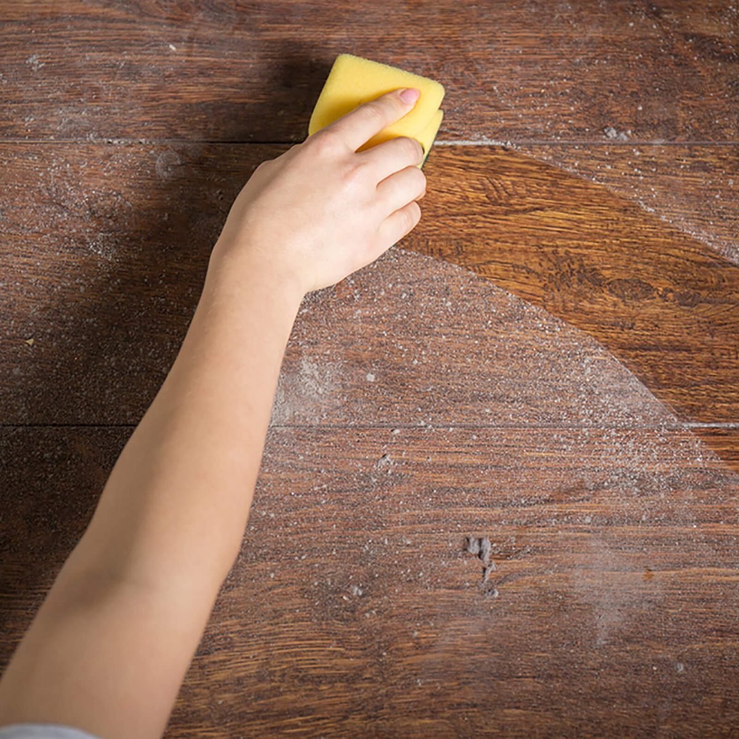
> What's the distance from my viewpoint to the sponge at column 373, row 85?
614 millimeters
